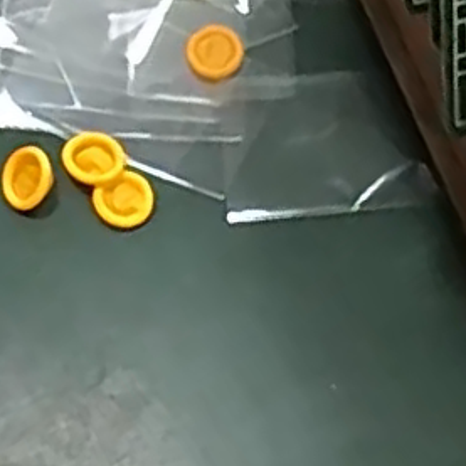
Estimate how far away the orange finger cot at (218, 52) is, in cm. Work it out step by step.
Endpoints: (184, 52), (244, 52)
True size: about 2.2 cm
Apparent size = 244 - 184 = 60 px
Focal length: about 960 px
Depth = focal length * true size / apparent size = 960 * 2.2 / 60 = 35.2 cm
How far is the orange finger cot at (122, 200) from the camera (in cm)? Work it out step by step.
Endpoints: (90, 200), (155, 200)
True size: about 2.2 cm
Apparent size = 155 - 90 = 65 px
Depth = focal length * true size / apparent size = 960 * 2.2 / 65 = 32.5 cm
